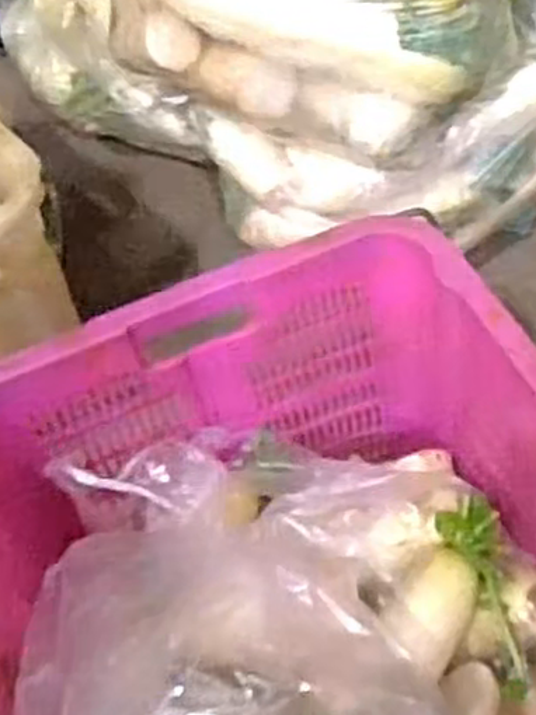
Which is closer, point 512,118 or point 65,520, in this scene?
point 65,520

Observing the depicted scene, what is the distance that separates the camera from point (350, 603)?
2.699 ft

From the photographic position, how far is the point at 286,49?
941 millimetres

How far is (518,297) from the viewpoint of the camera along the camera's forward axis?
1188mm

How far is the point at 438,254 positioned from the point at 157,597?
0.35 meters

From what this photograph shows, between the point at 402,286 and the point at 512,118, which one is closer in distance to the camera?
the point at 402,286

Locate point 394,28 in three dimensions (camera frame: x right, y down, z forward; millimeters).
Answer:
(126, -329, 887)

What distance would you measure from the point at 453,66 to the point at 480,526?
44.4 centimetres

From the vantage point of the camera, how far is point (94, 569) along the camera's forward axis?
749 mm

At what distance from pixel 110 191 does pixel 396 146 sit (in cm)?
59.0

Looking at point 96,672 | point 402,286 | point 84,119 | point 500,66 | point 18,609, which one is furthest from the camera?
point 84,119

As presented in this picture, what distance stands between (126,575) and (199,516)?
5.52 inches

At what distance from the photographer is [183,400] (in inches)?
35.45

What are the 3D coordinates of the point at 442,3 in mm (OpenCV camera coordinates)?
(171, -348, 865)

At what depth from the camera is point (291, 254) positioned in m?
0.85

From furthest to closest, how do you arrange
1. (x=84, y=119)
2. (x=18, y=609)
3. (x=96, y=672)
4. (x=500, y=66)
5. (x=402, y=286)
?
(x=84, y=119), (x=500, y=66), (x=402, y=286), (x=18, y=609), (x=96, y=672)

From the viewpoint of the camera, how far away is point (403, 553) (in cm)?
85.8

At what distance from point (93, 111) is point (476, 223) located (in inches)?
23.18

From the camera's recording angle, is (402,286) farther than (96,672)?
Yes

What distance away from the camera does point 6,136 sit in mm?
1008

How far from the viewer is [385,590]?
863 millimetres

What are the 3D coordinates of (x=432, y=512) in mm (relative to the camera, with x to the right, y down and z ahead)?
(148, 136, 846)

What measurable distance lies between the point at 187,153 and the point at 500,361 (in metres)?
0.79
